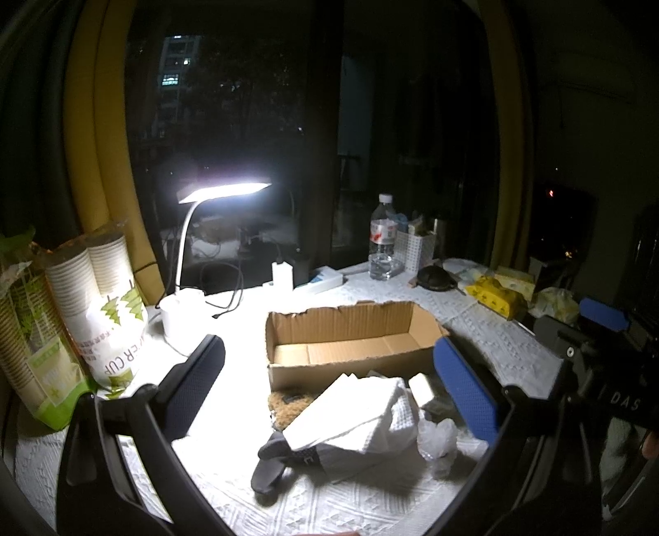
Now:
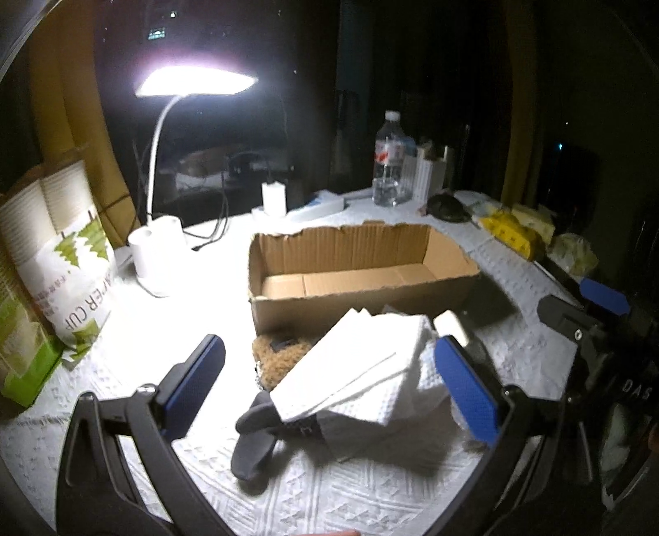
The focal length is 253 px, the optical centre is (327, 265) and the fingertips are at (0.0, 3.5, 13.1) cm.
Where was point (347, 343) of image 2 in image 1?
[339, 398]
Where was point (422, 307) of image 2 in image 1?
[401, 370]
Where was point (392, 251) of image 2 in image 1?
[382, 324]
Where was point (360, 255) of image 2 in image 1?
[355, 328]
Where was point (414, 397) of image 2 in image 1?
[388, 436]
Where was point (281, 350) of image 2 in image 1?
[290, 402]
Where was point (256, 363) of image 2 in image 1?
[271, 412]
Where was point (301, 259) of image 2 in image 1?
[306, 332]
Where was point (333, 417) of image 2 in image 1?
[329, 449]
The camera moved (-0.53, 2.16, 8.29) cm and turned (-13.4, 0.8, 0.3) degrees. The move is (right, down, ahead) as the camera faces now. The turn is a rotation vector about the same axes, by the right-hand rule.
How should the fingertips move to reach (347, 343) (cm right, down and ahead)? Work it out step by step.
Same point in image 1: (339, 398)
Lens distortion: too large to triangulate
Depth: about 19.3 cm
Right of the camera: about 1.6 cm
Down from the camera: about 6.2 cm
Offset = (right, down, depth) - fingertips = (1.6, 6.2, 19.3) - (0.0, 3.5, 13.1) = (1.6, 2.7, 6.2) cm
Between the fingers? no
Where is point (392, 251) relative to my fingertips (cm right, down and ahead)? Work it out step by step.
Same point in image 1: (382, 324)
Lens distortion: small
Corrected for the turn = (382, 324) rotated by (13.4, -0.8, -0.3) degrees = (377, 263)
Parallax in x = 377 - 392 = -15 px
Pixels from centre = 377 - 327 = 50 px
Depth = (focal length * move right - pixels from centre * move ahead) / parallax = (253 * (-0.53) - 50 * 8.29) / (-15) = (-134.09 - 414.5) / (-15) = -548.59 / (-15) = 36.6 cm
Right of the camera: about 9.7 cm
Down from the camera: about -2.1 cm
Offset = (right, down, depth) - fingertips = (9.7, -2.1, 36.6) - (0.0, 3.5, 13.1) = (9.7, -5.6, 23.5) cm
Between the fingers? no
